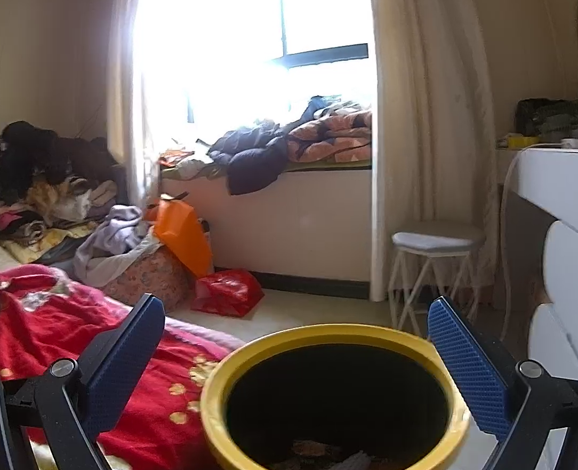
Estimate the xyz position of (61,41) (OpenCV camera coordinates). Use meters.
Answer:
(-2.017, -1.623, 1.963)

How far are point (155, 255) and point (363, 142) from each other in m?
1.12

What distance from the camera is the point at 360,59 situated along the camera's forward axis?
194.8 centimetres

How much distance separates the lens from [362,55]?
6.345ft

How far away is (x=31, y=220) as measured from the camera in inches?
56.00

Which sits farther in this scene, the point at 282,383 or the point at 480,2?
the point at 480,2

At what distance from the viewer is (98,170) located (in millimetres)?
1776

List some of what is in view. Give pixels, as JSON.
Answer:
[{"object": "white wire stool", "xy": [433, 262]}]

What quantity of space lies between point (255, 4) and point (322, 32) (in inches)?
25.97

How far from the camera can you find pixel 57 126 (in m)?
2.11

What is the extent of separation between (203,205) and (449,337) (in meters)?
1.85

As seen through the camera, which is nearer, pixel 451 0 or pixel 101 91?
pixel 451 0

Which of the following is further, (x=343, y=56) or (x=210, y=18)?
(x=210, y=18)

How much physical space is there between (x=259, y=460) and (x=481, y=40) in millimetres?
1492

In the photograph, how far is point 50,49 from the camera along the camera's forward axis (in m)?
1.89

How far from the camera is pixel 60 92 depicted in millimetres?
2080

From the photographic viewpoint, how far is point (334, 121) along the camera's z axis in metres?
1.46

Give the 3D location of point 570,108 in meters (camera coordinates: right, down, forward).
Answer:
(1.016, -0.432, 0.783)
